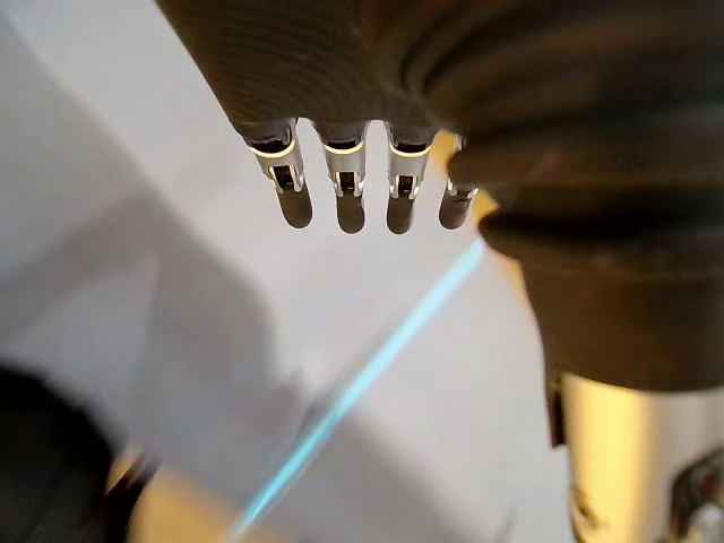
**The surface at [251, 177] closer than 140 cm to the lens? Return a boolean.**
true

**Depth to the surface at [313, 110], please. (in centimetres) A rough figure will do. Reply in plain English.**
The range from the camera to the surface at [313, 110] is 6 cm.

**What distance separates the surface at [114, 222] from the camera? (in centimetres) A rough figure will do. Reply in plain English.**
The camera sees the surface at [114, 222] at a depth of 60 cm.

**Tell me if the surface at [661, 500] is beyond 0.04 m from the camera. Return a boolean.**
true

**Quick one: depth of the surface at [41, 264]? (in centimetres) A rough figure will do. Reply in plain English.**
Along the camera's viewing axis, the surface at [41, 264] is 54 cm out.

